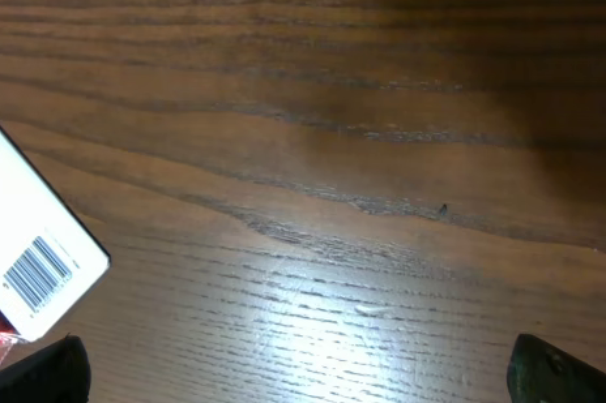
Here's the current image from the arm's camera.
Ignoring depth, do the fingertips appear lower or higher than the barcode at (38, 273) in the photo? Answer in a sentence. The fingertips are lower in the photo.
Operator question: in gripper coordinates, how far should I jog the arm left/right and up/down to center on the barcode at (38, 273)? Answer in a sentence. The in-plane displacement from the gripper axis to the barcode at (38, 273) amounts to 121 millimeters to the left and 36 millimeters down.
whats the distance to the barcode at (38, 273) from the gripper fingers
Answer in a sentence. The gap between the jaw tips and the barcode at (38, 273) is about 160 millimeters.
